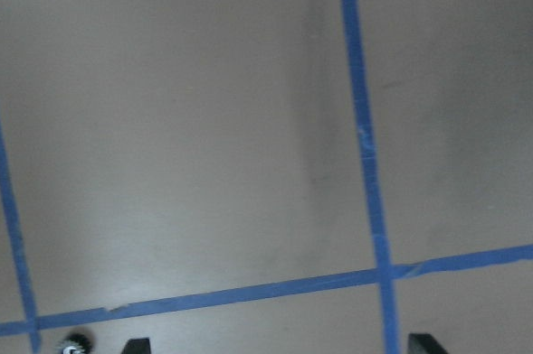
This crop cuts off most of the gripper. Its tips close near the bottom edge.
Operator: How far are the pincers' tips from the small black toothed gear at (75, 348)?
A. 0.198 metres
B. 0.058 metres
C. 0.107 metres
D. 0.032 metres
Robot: A.
